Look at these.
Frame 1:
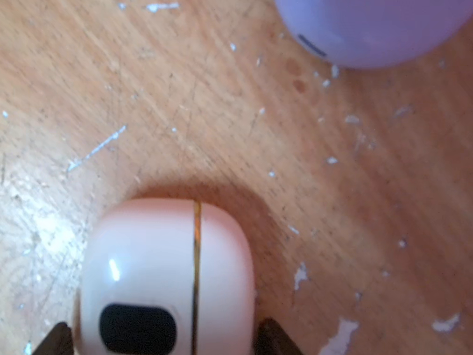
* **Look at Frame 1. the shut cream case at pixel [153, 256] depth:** 7.3cm
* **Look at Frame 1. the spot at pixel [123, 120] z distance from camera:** 8.9cm
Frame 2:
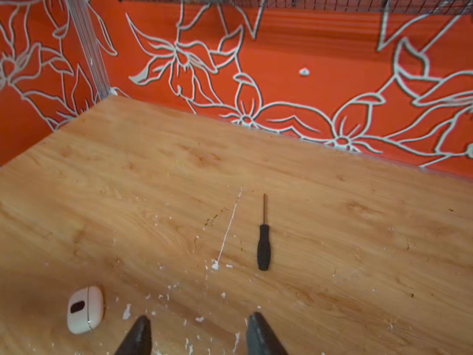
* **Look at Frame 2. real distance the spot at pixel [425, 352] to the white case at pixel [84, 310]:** 42.1cm
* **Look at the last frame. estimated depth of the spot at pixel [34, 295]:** 32.1cm
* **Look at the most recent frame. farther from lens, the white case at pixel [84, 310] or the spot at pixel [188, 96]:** The spot at pixel [188, 96]
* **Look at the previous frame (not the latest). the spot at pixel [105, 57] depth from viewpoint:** 8.6cm
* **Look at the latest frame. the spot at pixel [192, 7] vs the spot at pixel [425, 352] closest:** The spot at pixel [425, 352]
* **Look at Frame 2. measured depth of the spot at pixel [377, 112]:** 55.9cm
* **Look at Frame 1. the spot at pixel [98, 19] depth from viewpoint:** 8.4cm
